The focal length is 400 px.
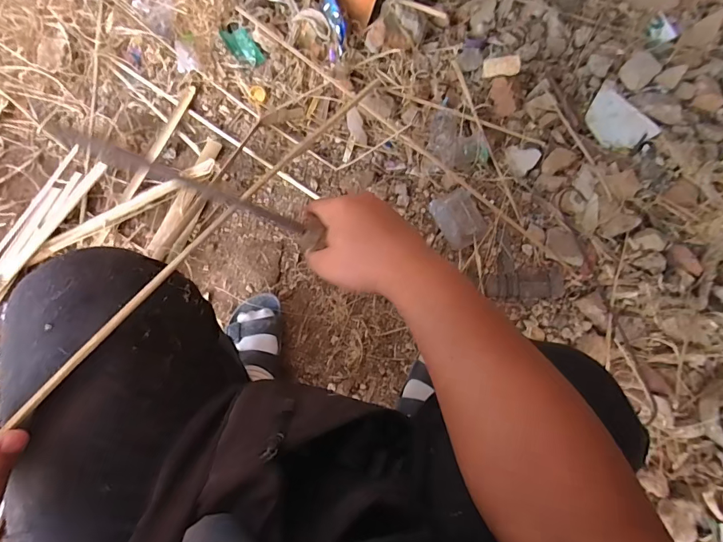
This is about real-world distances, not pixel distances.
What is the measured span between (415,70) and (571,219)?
48.1 cm

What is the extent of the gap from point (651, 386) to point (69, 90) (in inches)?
53.87

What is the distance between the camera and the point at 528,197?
0.89m

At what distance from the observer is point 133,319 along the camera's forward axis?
0.35m

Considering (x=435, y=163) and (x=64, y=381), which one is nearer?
(x=64, y=381)

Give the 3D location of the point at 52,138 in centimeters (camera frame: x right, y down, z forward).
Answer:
(-70.5, -30.2, 91.3)

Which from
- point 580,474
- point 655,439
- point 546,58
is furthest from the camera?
point 546,58

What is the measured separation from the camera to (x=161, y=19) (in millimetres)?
933

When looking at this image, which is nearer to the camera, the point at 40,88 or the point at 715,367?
the point at 715,367

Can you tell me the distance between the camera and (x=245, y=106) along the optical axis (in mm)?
918

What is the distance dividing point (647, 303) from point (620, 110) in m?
0.48

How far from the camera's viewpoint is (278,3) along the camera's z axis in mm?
939

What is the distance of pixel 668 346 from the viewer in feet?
2.47

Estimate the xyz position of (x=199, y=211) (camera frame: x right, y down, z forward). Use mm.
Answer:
(-341, -124, 840)

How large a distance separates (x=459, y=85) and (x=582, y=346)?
0.64 m

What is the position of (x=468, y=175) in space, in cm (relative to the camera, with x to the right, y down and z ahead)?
(24.0, -21.6, 90.0)

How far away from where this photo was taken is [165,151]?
2.968 feet

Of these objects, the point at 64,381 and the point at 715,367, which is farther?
the point at 715,367

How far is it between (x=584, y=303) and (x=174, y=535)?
790 mm

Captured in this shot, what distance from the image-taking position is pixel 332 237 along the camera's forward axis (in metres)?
0.35

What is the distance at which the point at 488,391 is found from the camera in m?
0.27

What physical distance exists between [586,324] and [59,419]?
0.83m

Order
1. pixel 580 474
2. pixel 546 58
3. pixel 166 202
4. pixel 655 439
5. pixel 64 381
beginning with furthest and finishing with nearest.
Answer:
pixel 546 58, pixel 166 202, pixel 655 439, pixel 64 381, pixel 580 474
